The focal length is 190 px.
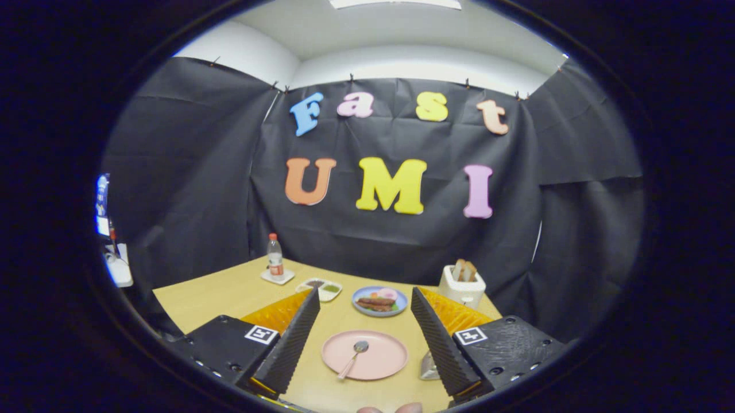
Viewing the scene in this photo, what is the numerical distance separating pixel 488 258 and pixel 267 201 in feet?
4.415

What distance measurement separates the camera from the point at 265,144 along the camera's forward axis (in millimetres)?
1027

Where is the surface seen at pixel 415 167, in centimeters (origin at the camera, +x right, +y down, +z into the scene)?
(22.8, -25.6, 94.3)

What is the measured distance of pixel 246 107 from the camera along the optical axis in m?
0.859

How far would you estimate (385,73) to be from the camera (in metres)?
0.994

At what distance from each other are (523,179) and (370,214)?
93.1cm

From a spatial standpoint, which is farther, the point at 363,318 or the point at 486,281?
the point at 486,281

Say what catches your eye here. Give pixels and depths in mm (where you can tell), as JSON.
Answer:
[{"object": "coaster", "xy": [286, 277], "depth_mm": 658}, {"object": "pink plate", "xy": [379, 361]}, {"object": "small divided dish", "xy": [322, 286], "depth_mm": 637}, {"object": "wire cutlery holder", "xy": [428, 367]}, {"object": "spoon", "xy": [353, 358]}]

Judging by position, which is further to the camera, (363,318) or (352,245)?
(352,245)

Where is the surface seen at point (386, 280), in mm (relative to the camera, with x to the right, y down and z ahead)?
(74, 423, 905)

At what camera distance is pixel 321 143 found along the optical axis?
3.348 feet

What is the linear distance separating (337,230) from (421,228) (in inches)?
17.05

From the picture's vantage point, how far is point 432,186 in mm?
923

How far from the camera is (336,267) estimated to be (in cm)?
95.0

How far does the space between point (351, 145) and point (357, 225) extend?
0.515 metres

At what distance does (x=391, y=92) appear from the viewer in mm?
958

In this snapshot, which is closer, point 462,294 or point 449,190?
point 462,294

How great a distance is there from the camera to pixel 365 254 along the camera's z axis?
933 mm
